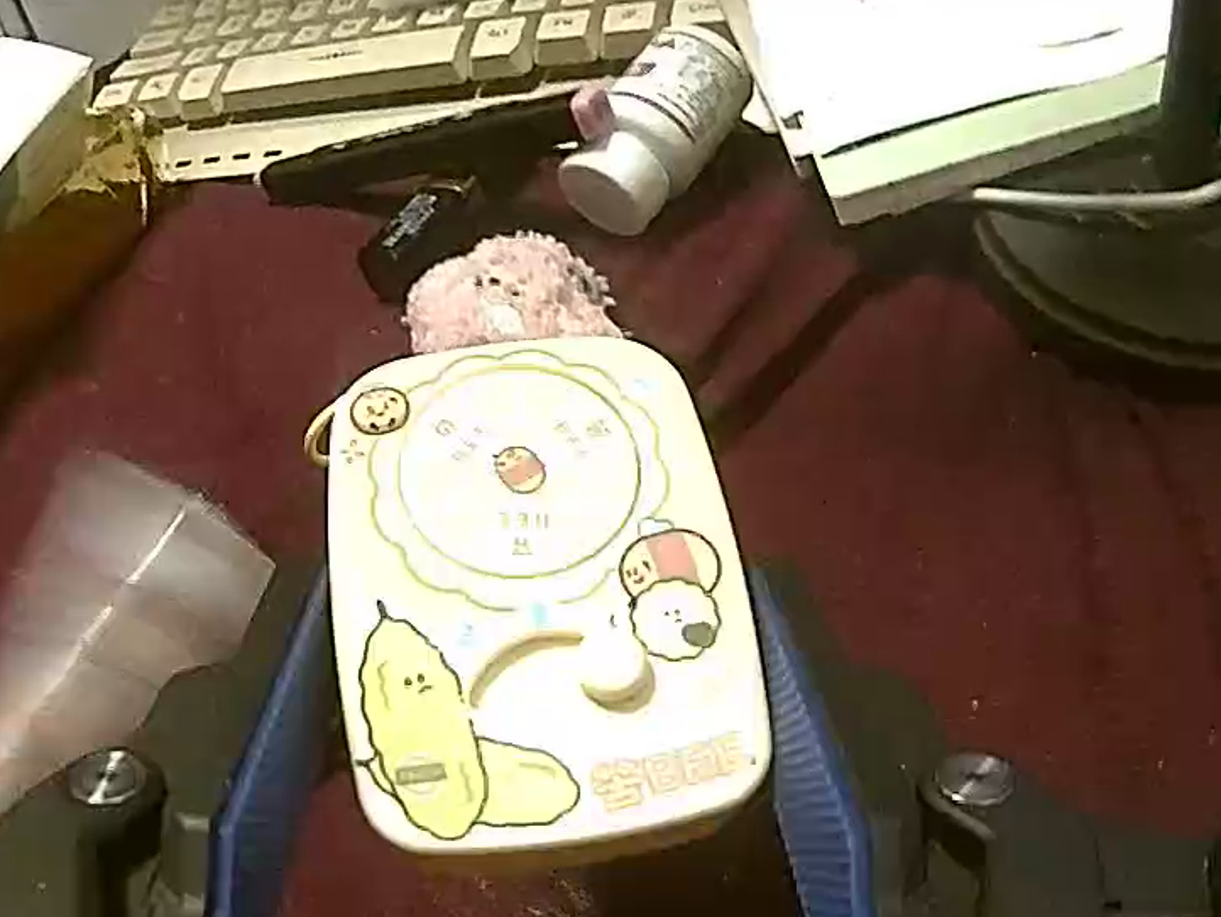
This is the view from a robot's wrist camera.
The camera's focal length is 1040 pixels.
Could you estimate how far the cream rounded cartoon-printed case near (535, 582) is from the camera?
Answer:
107 millimeters.
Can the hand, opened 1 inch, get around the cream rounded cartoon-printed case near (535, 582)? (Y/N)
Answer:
N.
